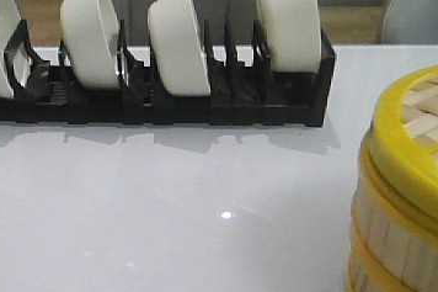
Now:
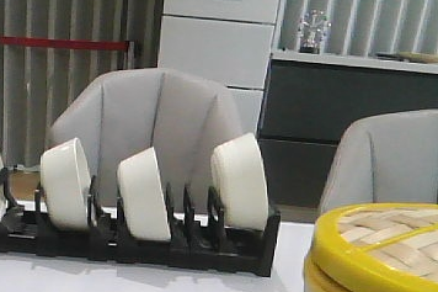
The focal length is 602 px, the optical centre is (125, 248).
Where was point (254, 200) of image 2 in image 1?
[305, 41]
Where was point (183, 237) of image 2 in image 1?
[225, 86]
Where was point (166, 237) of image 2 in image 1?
[206, 91]
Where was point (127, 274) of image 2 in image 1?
[165, 138]
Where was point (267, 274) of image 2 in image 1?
[319, 123]
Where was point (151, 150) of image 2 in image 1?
out of view
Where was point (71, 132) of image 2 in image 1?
out of view
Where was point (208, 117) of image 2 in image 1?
out of view
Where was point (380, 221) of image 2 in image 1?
out of view
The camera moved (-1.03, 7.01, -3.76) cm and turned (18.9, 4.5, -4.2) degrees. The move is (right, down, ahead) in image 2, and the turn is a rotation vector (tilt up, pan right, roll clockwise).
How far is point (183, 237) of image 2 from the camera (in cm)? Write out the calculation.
In image 1: (225, 86)
Lens distortion: small
Corrected for the turn = (225, 86) rotated by (-18.9, -4.5, 4.2) degrees = (178, 295)
Disparity in y = 295 − 237 = 58 px
Pixels from centre = 295 − 248 = 47 px
Depth = (focal length × move down − pixels from centre × move ahead) ÷ disparity = (602 × 7.01 − 47 × (-3.76)) ÷ 58 = (4220.02 − (-176.72)) ÷ 58 = 4396.74 ÷ 58 = 75.8 cm
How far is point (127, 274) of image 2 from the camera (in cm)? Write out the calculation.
In image 1: (165, 138)
Lens distortion: small
Corrected for the turn = (165, 138) rotated by (-18.9, -4.5, 4.2) degrees = (118, 340)
Disparity in y = 340 − 274 = 66 px
Pixels from centre = 340 − 248 = 92 px
Depth = (focal length × move down − pixels from centre × move ahead) ÷ disparity = (602 × 7.01 − 92 × (-3.76)) ÷ 66 = (4220.02 − (-345.92)) ÷ 66 = 4565.94 ÷ 66 = 69.2 cm
